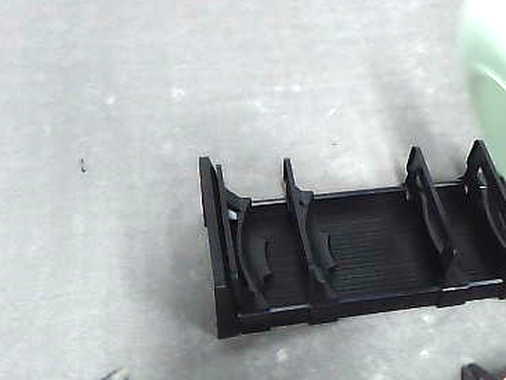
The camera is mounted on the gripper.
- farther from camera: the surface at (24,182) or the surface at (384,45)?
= surface at (384,45)
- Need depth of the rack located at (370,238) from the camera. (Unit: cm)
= 53.2
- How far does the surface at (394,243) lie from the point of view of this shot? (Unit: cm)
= 52.7
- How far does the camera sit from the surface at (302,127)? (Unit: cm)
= 61.8
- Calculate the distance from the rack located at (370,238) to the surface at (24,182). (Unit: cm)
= 30.6
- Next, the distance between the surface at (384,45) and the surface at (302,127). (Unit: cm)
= 15.8
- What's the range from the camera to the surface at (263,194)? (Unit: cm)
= 56.6
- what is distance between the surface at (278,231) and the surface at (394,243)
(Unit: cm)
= 10.0
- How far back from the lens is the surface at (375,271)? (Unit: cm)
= 51.1
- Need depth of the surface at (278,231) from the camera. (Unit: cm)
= 53.1
